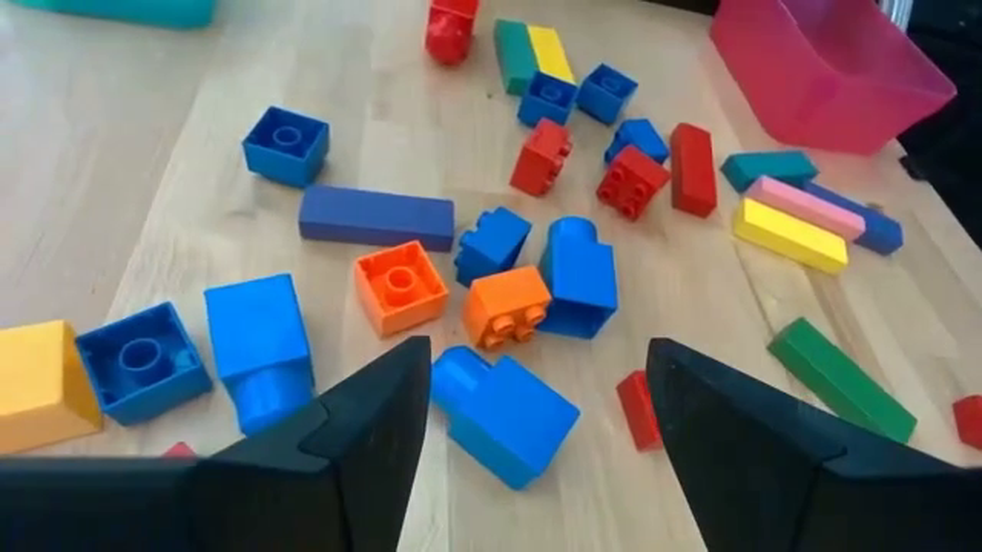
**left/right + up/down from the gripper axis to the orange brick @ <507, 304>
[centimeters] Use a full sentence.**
It's 0.5 centimeters to the left and 2.7 centimeters down in the gripper's frame.

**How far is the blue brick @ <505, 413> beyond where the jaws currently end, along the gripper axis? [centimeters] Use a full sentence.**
Ignoring sideways offset, the blue brick @ <505, 413> is ahead of the fingertips along the tool axis by 6.4 centimeters.

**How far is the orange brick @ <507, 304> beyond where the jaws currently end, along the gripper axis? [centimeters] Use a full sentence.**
Ignoring sideways offset, the orange brick @ <507, 304> is ahead of the fingertips along the tool axis by 10.2 centimeters.

